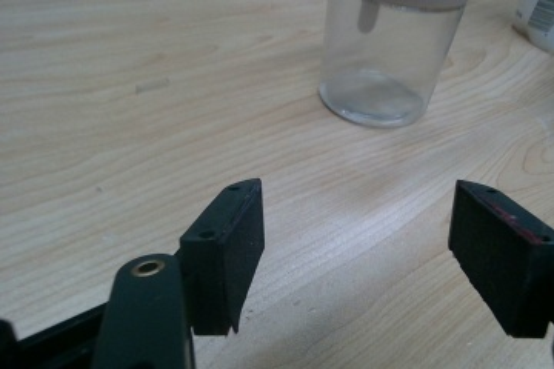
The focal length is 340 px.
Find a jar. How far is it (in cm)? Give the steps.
Position in the image: (388, 65)
Endpoints: (324, 53), (440, 65)
Apparent span = √((440 - 324)² + (65 - 53)²) = 117 px
Real span ≈ 7.3 cm
Depth = focal length · real span / apparent span = 340 · 7.3 / 117 = 21.2 cm
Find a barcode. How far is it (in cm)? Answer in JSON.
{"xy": [548, 20], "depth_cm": 33.1}
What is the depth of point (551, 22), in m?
0.330
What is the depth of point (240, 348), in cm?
12.1
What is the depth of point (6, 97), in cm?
19.8
